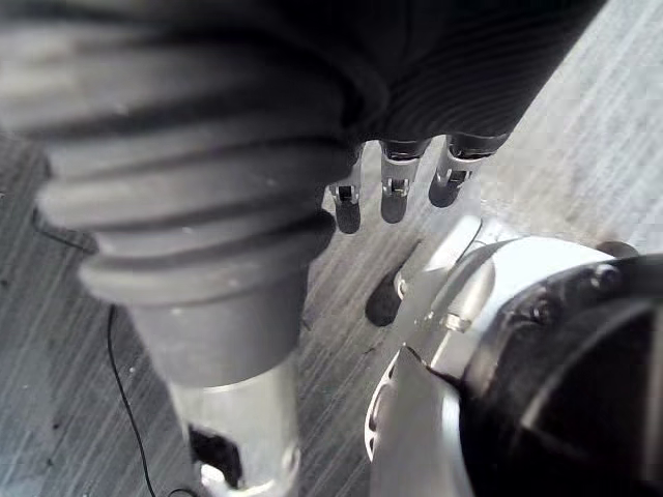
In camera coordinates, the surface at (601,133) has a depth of 0.522 m.
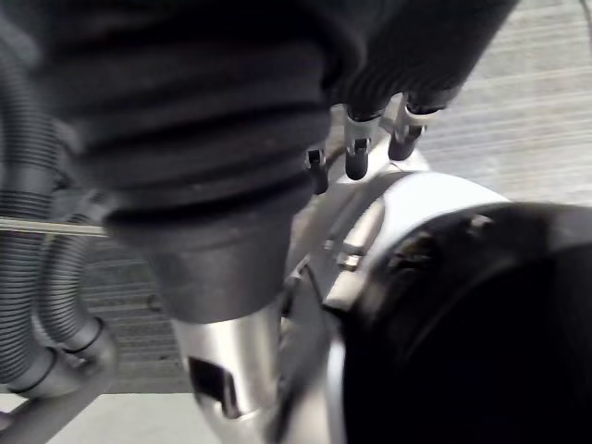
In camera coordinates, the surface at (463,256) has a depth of 0.115 m.
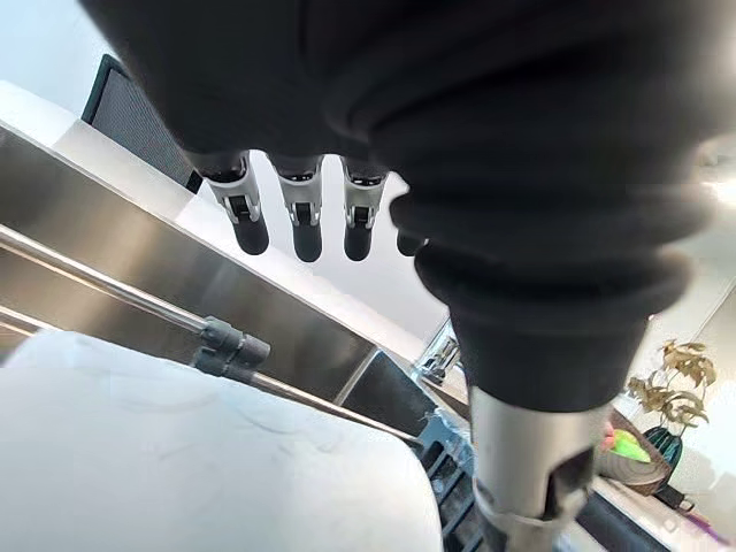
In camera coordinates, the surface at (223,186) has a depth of 0.129 m.
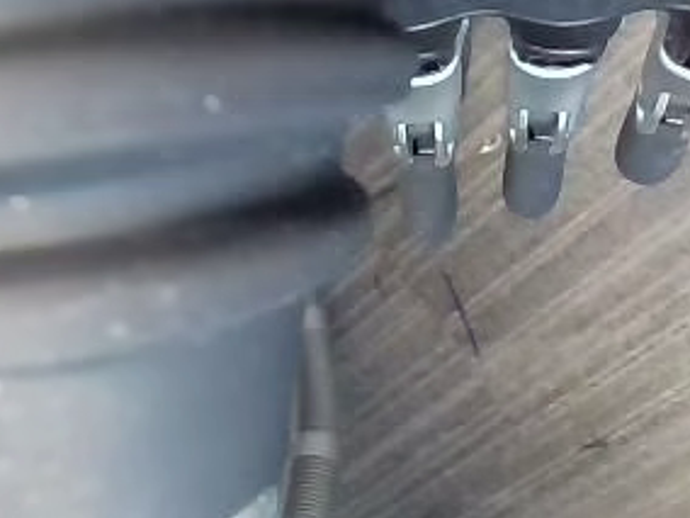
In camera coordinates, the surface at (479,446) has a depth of 0.658 m.
